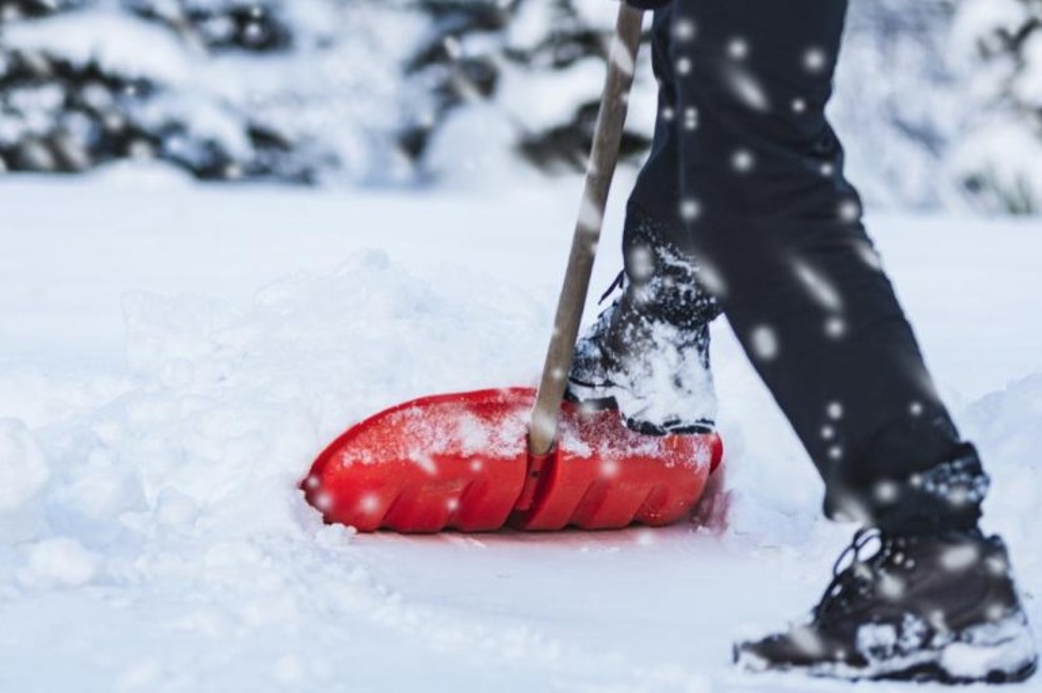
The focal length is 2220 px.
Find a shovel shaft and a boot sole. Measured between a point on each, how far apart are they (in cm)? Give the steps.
Shovel shaft: at (589, 226), depth ≈ 246.7 cm
Boot sole: at (938, 663), depth ≈ 206.7 cm
Offset across the image ≈ 53.1 cm
Depth offset = 246.7 - 206.7 = 40.0 cm
Total distance = √(offset across the image² + depth offset²) = √(53.1² + 40.0²) = 66.5 cm
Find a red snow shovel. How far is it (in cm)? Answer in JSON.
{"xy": [521, 425], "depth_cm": 258.9}
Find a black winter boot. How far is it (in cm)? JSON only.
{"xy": [911, 615], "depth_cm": 206.9}
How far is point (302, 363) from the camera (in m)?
2.736
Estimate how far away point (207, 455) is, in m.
2.599
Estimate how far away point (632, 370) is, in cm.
256.6
